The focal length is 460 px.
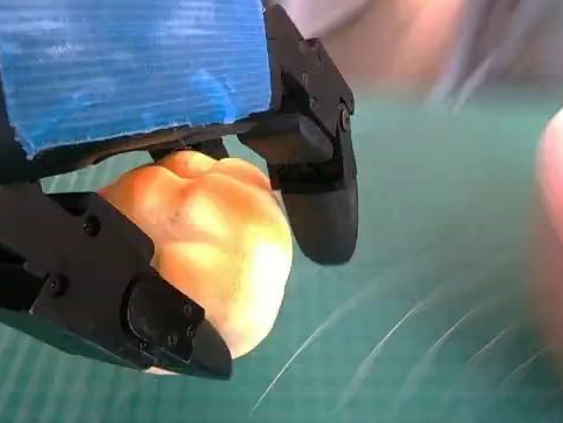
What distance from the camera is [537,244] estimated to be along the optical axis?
0.272 meters

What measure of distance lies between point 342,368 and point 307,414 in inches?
1.08

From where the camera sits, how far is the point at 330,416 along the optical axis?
8.26 inches

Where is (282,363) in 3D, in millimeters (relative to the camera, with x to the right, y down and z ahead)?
(0, 73, 224)

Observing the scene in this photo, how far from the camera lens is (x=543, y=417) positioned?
8.38 inches

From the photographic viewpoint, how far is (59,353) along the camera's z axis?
0.230m

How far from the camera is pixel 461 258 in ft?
0.873

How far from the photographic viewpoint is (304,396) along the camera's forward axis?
0.214m

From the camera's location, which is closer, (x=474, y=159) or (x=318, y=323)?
(x=318, y=323)

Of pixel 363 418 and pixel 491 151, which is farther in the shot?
pixel 491 151

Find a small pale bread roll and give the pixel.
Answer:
[208, 245]

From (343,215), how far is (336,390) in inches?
5.23

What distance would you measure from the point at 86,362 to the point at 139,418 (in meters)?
0.041

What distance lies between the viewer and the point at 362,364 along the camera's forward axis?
22.6 centimetres

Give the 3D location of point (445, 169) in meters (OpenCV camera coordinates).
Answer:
(0.115, -0.030, 0.322)

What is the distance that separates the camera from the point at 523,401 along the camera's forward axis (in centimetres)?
21.7

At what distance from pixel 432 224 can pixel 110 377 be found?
0.652 feet
